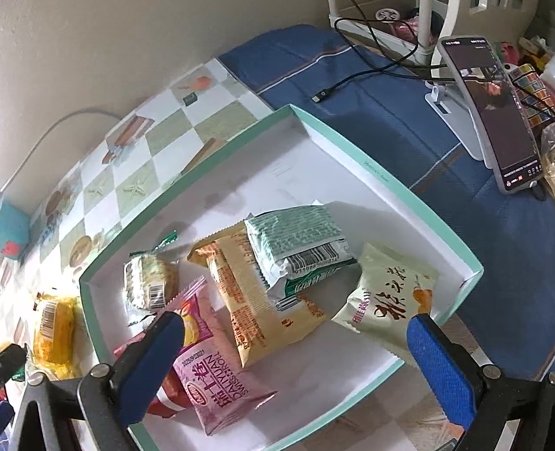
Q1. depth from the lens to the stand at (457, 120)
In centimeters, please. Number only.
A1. 23.1

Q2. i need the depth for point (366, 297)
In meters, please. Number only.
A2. 0.143

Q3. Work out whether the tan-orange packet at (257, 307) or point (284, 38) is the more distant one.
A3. point (284, 38)

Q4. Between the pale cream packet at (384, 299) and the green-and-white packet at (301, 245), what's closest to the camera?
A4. pale cream packet

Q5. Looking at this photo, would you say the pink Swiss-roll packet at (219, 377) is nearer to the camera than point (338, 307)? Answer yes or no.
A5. Yes.

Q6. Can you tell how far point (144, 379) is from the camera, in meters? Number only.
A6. 0.070

